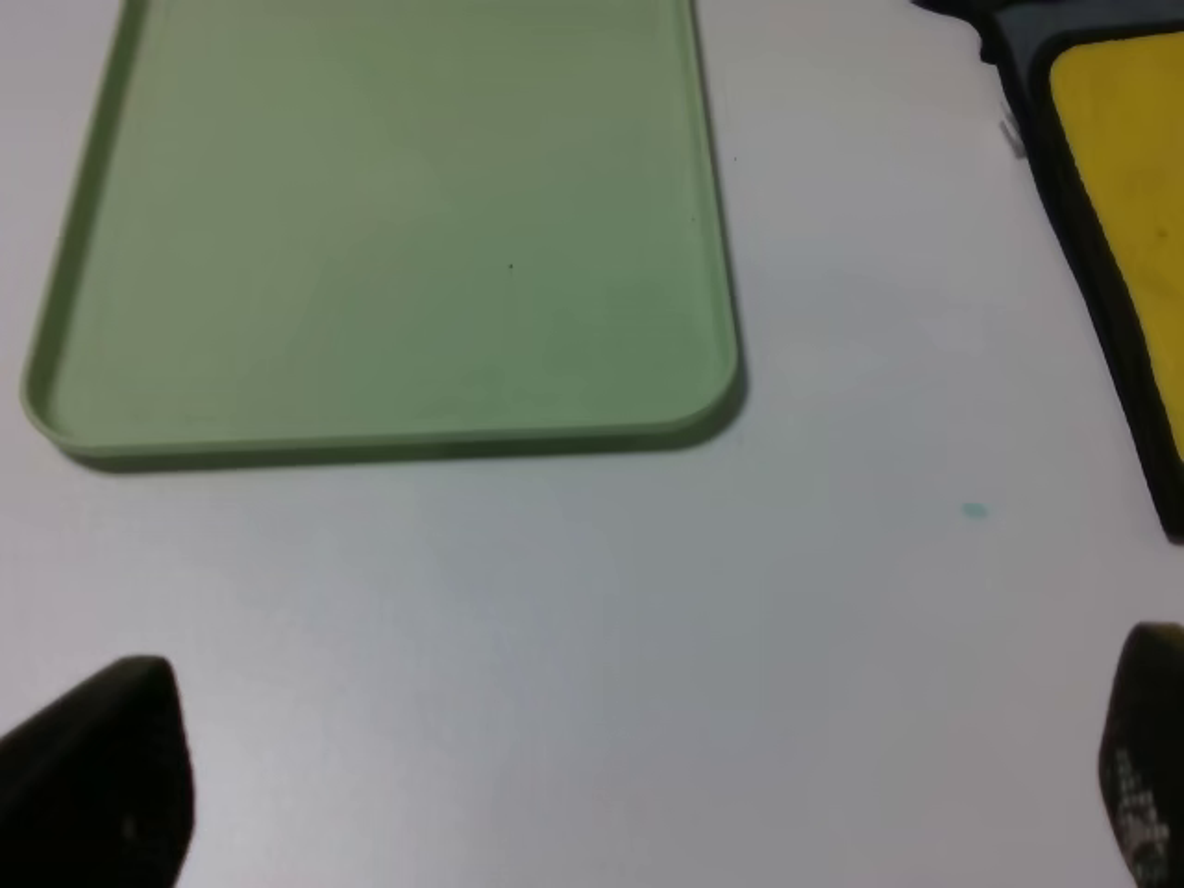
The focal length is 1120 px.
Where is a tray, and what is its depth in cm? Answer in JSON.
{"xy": [389, 222], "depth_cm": 45.8}
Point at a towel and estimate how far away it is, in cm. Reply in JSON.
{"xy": [1123, 167], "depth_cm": 45.7}
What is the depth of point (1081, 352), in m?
0.420
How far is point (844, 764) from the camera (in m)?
0.343
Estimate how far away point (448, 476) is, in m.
0.399
